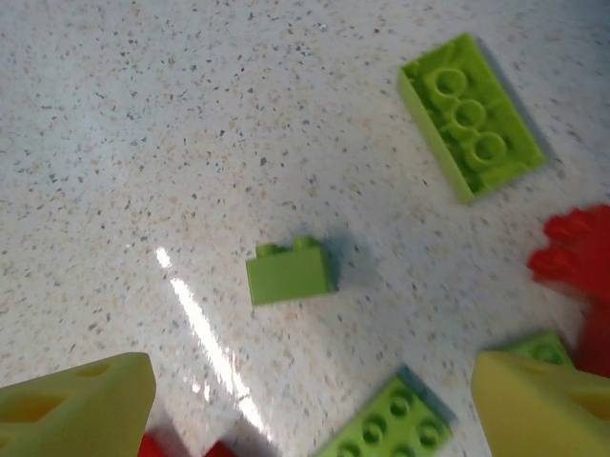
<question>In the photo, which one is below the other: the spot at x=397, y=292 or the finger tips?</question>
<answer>the finger tips</answer>
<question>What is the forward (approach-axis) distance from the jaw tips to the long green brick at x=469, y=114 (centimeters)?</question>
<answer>around 9cm</answer>
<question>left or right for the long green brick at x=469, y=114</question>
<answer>right</answer>
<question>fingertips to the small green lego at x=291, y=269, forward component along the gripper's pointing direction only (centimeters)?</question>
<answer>around 6cm</answer>
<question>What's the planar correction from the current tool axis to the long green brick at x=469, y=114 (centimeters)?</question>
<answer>7cm right, 5cm up</answer>
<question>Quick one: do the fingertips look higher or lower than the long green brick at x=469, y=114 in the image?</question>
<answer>lower</answer>
